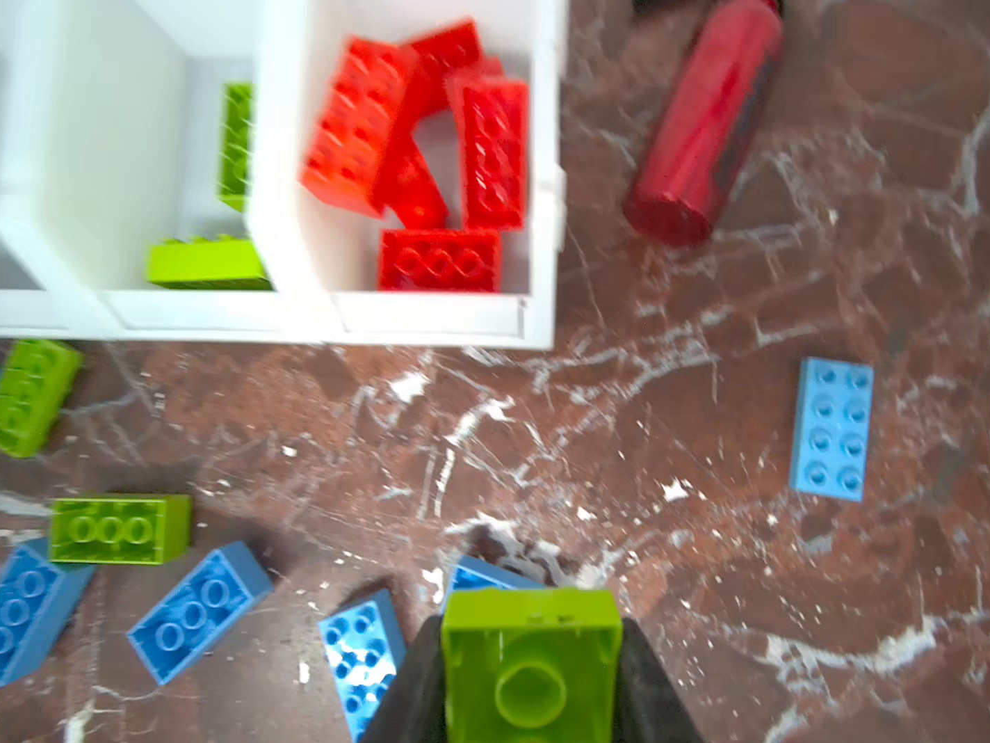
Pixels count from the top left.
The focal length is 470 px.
If your eyes travel up the frame, which of the blue brick at [831, 441] or the studs-up blue lego at [229, 583] is the final one they meet?
the blue brick

Suppose the image is a map with north at the top. Is the studs-up blue lego at [229, 583] north of the green lego at [34, 382]?
no

Would a hand coming straight in from the right edge of the frame pass the studs-up blue lego at [229, 583]'s horizontal position before reaching the green lego at [34, 382]'s?
yes

From the viewpoint of someone looking back toward the camera, is the blue brick at [831, 441] on their right or left?
left

From the camera's view, which of left or right makes the statement 'the studs-up blue lego at [229, 583] lies to the ___ of the blue brick at [831, 441]' untrue?
right

Of the left or right border of the picture, which does the green lego at [34, 382] sit nearer to?
left

